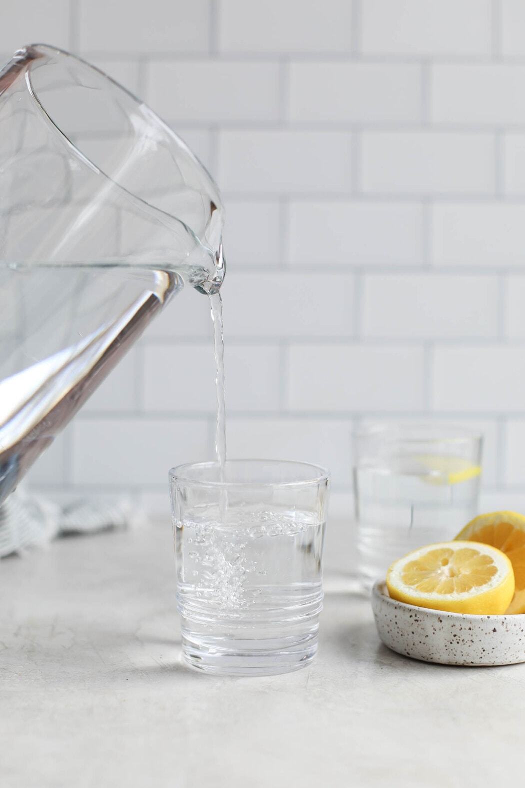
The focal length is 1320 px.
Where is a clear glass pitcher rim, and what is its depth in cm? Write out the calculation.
Pixel: (86, 161)
Opposite edges: (22, 47), (220, 260)
Size in the image = √((220 − 22)² + (260 − 47)²) = 291 px
True size ≈ 13.9 cm
Distance = focal length × true size / size in the image = 1320 × 13.9 / 291 = 63.1 cm
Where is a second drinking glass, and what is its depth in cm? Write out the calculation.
Pixel: (412, 489)
Opposite edges: (360, 574), (452, 426)
Size in the image = √((452 − 360)² + (574 − 426)²) = 174 px
True size ≈ 10.4 cm
Distance = focal length × true size / size in the image = 1320 × 10.4 / 174 = 78.9 cm
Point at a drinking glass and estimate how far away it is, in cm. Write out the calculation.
Pixel: (249, 563)
Opposite edges: (249, 461), (249, 674)
Size in the image = 674 − 461 = 213 px
True size ≈ 10.5 cm
Distance = focal length × true size / size in the image = 1320 × 10.5 / 213 = 65.1 cm
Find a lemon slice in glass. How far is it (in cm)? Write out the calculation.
Pixel: (447, 470)
Opposite edges: (421, 465), (480, 472)
Size in the image = √((480 − 421)² + (472 − 465)²) = 59 px
True size ≈ 3.5 cm
Distance = focal length × true size / size in the image = 1320 × 3.5 / 59 = 78.3 cm
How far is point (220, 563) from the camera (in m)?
0.646
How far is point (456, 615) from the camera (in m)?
0.652
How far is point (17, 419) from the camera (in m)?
0.616
